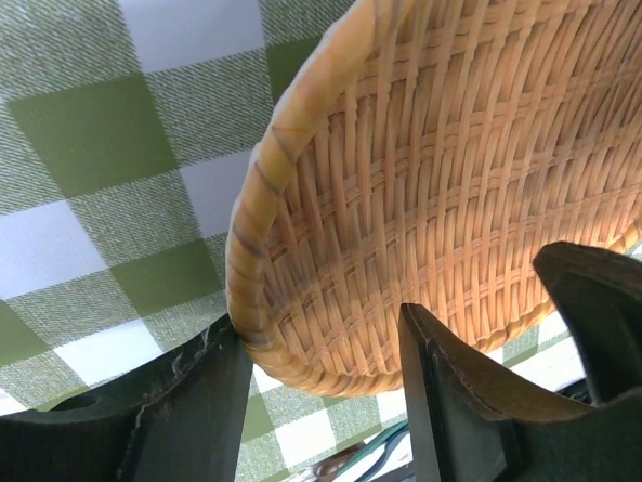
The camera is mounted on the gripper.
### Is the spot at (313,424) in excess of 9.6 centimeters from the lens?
Yes.

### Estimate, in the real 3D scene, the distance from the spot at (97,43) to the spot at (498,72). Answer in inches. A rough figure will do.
4 inches.

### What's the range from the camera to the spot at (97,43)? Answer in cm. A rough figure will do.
9 centimeters.

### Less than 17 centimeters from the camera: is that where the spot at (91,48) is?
Yes.

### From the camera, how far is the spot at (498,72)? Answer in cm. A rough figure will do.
12 centimeters.

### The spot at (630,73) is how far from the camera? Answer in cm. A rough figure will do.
13 centimeters.

